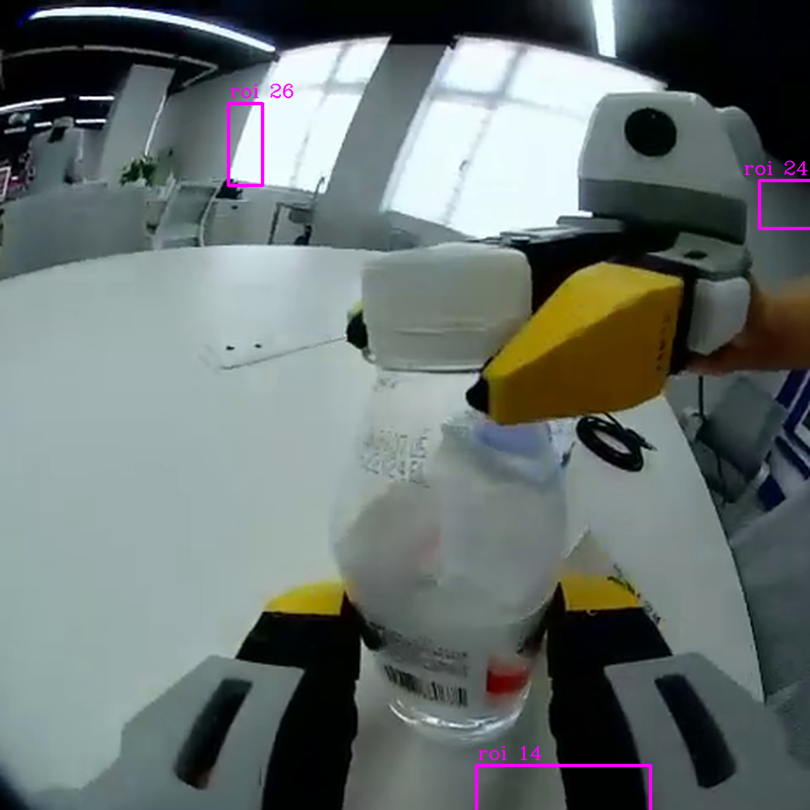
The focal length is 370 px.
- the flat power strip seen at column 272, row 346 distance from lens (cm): 37.8
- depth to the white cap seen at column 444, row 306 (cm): 6.2
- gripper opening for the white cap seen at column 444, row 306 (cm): 3.1
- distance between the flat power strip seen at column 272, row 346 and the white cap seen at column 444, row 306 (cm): 38.0
